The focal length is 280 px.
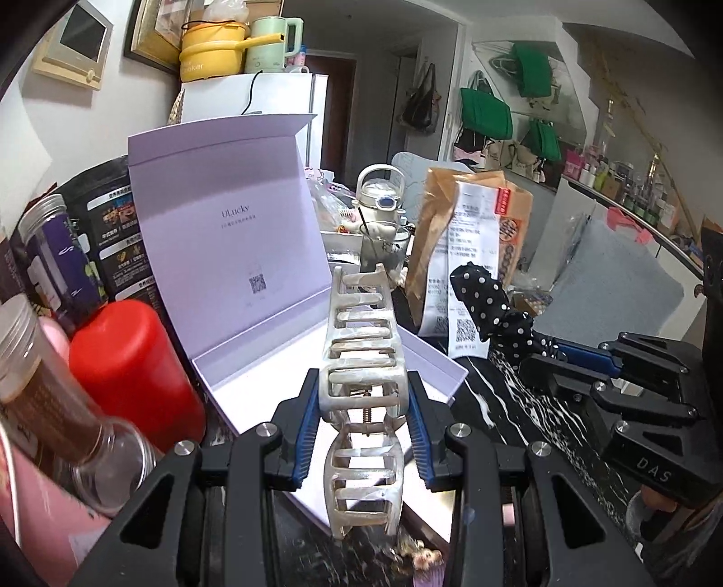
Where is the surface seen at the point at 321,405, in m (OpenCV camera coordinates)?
(-0.015, 0.037, 0.099)

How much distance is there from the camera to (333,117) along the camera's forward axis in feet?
10.303

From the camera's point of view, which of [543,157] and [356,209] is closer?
[356,209]

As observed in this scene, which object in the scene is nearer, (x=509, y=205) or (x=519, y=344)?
(x=519, y=344)

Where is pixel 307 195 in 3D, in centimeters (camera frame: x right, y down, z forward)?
(-7.2, -14.8, 34.8)

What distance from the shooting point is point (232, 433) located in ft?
0.850

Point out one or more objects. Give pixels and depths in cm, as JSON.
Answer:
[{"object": "dark marbled tabletop", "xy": [497, 406], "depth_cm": 32.2}, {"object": "brown paper bag", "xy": [475, 235], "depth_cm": 35.4}, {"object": "red cylindrical container", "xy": [131, 366], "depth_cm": 14.6}, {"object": "black polka-dot scrunchie", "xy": [488, 307], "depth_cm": 13.3}, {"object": "open lavender gift box", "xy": [253, 361], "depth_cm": 33.5}]

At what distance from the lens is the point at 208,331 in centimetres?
27.4

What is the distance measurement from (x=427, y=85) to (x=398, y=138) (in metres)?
0.960

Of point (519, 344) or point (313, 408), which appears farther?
point (519, 344)

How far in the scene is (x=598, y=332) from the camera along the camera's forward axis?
25.31 inches

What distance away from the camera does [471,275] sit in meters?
0.136

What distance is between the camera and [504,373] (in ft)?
1.208

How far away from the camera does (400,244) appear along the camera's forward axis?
51.6cm

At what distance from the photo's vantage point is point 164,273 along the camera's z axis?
9.12 inches

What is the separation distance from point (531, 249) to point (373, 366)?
225.3 cm

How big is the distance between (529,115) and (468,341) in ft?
8.130

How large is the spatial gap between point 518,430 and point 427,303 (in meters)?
0.215
